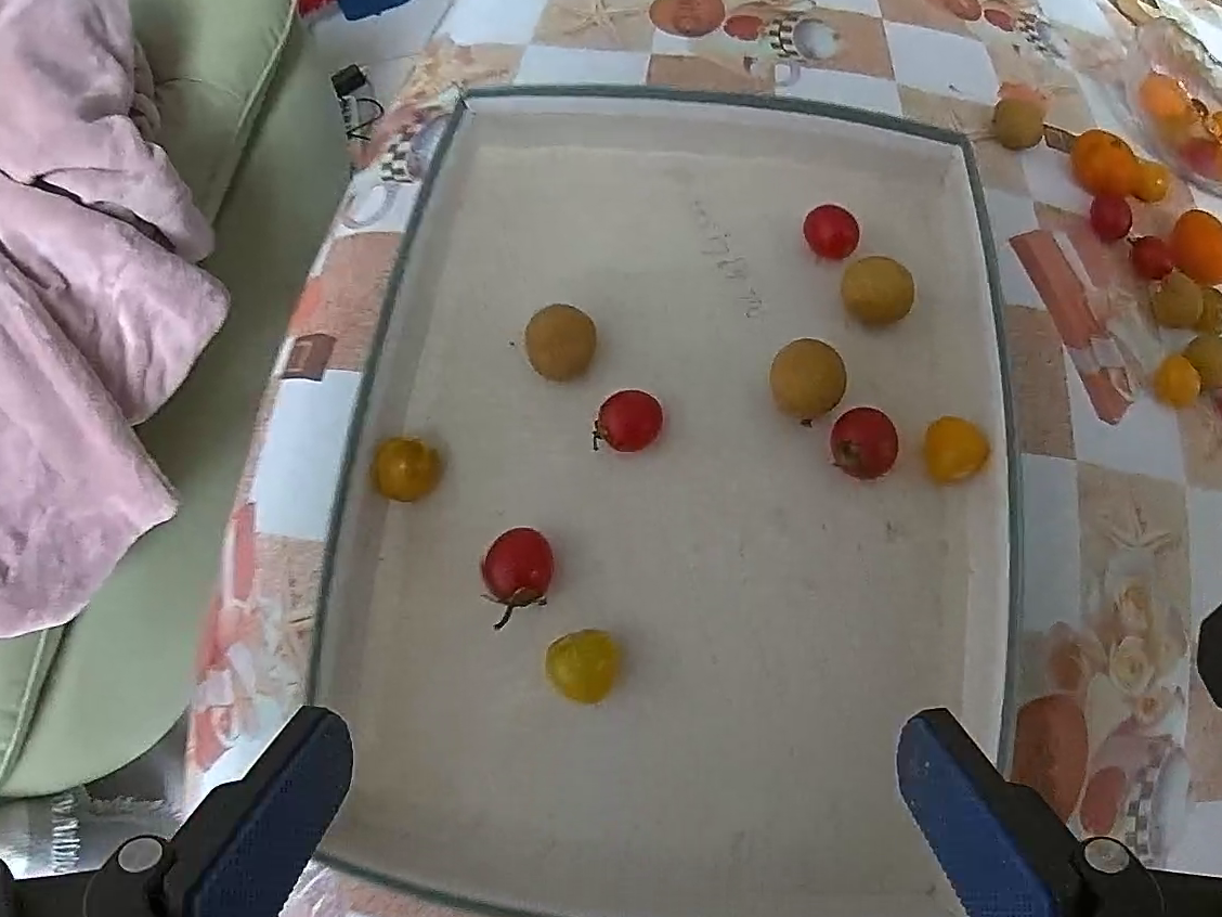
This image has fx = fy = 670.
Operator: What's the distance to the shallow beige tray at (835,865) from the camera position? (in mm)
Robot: 189
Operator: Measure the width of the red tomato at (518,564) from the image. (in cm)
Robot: 2.3
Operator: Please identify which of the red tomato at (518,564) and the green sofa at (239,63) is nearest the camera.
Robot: red tomato
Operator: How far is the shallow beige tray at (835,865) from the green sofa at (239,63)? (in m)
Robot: 0.804
